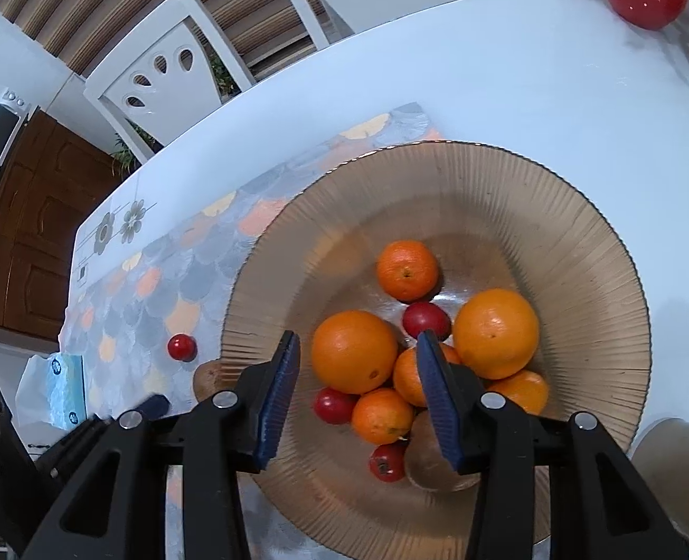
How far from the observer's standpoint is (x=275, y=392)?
0.09 metres

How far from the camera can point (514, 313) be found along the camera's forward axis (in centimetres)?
16.9

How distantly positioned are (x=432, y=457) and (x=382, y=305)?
121 millimetres

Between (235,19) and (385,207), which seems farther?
(235,19)

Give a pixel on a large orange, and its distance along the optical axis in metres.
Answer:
(355, 350), 0.199 metres

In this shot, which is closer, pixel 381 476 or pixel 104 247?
pixel 381 476

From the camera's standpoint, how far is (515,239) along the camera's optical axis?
200 millimetres

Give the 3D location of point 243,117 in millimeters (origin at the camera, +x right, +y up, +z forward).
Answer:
(-142, 223, 399)

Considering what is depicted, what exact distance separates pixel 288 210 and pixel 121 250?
1.321 ft

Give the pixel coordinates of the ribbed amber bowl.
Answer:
[512,195]

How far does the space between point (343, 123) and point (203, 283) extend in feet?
0.75

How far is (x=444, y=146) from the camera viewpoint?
0.18m

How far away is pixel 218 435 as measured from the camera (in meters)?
0.06

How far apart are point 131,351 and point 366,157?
0.38m

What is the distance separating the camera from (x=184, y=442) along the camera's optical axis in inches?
2.40

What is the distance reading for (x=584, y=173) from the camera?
0.706ft

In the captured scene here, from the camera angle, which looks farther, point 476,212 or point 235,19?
point 235,19

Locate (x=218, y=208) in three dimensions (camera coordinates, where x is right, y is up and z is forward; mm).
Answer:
(-149, 82, 359)

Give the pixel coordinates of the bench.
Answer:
[539, 78]

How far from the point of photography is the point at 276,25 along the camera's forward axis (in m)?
1.24
